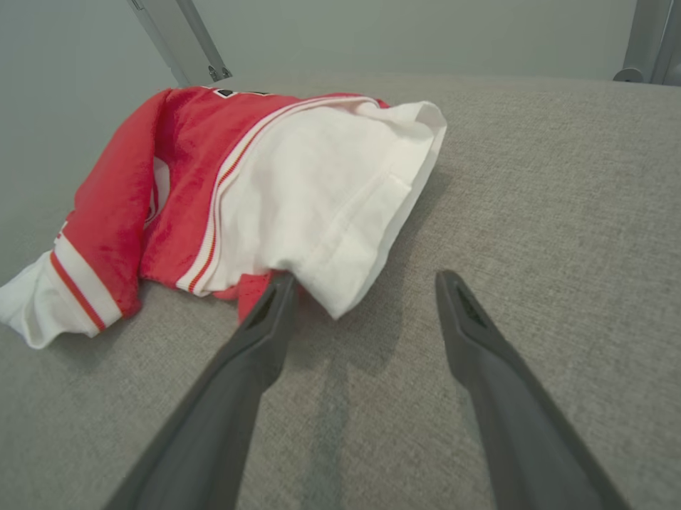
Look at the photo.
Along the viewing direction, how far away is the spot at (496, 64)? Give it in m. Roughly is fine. ~0.54 m.
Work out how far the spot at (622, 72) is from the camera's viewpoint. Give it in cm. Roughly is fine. ~45 cm.
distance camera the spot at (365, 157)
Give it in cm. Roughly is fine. ~15 cm.
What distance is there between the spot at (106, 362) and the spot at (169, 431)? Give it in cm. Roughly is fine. ~14 cm.
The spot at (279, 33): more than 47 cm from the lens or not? Yes.
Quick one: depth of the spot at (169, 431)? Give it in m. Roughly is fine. ~0.06 m.
